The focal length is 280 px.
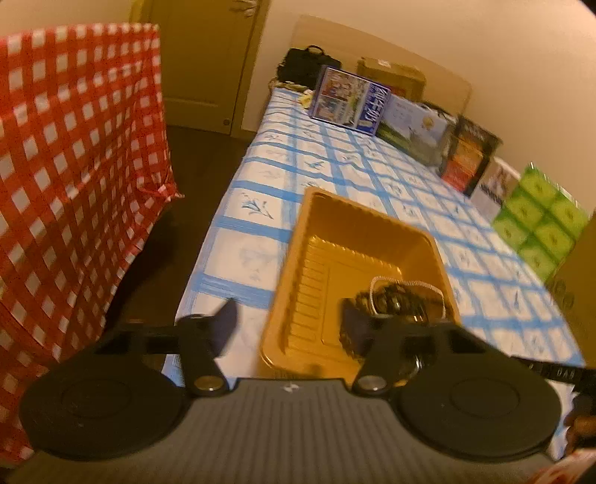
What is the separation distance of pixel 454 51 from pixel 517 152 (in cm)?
86.3

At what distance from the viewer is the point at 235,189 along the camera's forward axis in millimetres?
456

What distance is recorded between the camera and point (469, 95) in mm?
1585

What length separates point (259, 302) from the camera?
0.29 meters

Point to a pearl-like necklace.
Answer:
(406, 298)

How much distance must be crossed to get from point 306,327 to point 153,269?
0.71 meters

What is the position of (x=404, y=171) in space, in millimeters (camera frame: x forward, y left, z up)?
(814, -361, 204)

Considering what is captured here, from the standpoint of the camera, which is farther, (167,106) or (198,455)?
(167,106)

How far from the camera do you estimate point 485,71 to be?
4.744 ft

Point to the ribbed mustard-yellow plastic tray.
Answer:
(298, 283)

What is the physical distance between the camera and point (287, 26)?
144.8cm

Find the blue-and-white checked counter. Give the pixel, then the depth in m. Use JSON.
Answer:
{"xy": [261, 209], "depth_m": 0.432}

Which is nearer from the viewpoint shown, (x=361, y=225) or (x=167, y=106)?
(x=361, y=225)

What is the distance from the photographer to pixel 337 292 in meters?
0.33

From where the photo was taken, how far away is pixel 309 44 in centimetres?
148.1

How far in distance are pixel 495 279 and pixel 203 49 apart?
2.03m

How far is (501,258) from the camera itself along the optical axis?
0.55m

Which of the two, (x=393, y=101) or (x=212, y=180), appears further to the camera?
(x=212, y=180)

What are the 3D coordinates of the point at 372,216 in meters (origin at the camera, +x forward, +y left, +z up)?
(0.383, -0.117, 0.027)

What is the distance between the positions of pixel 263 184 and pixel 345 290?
24.9cm
